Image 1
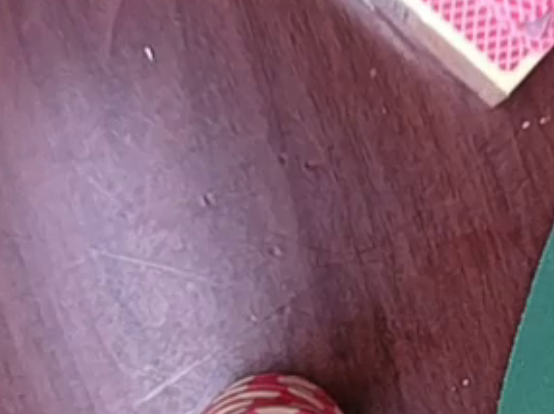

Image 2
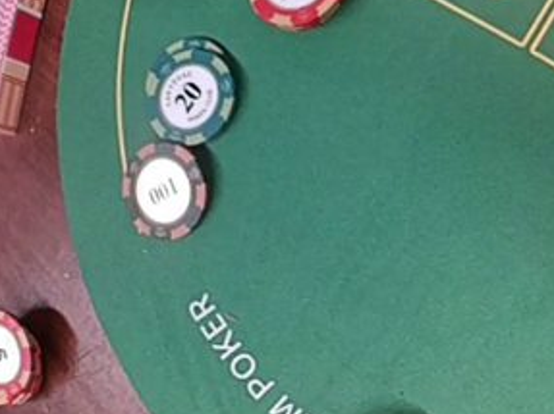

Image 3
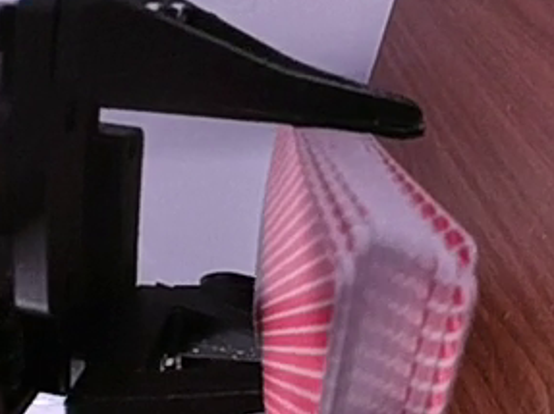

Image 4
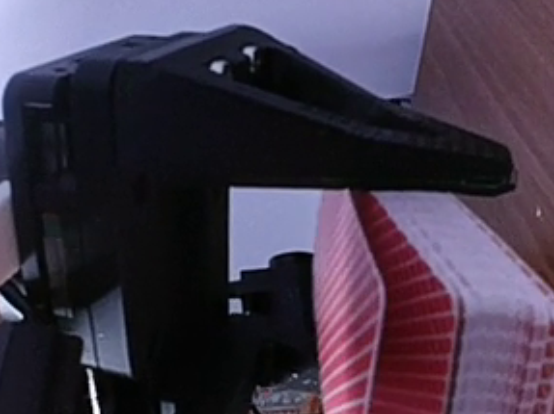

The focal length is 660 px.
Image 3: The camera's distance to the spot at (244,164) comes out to 60.1 cm.
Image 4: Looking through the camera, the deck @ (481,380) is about 8.7 cm away.
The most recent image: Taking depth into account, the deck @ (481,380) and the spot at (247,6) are 47.6 cm apart.
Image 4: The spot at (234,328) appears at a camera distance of 19.5 cm.
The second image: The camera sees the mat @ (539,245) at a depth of 21.7 cm.
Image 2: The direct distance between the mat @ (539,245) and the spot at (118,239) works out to 17.1 cm.
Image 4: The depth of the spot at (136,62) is 11.5 cm.
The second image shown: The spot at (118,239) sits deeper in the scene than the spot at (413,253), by 4.4 cm.
